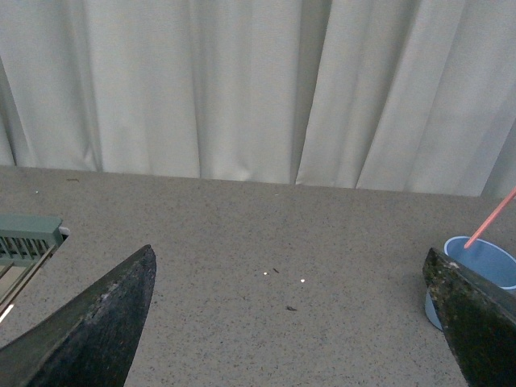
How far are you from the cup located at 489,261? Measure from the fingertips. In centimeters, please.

Around 39.4 cm, I'd say.

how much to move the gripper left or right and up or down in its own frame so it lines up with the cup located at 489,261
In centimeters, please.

Move the gripper 27.0 cm to the right and 19.1 cm down.

